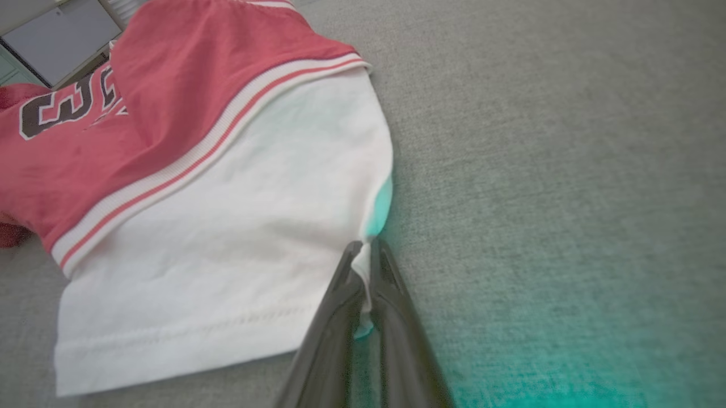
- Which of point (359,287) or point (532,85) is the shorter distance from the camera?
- Point (359,287).
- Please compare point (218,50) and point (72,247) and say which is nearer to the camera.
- Point (72,247).
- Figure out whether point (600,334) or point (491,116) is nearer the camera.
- Point (600,334).
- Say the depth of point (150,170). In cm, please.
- Around 12.4cm.
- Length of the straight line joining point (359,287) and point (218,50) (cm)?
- Around 14.2cm.
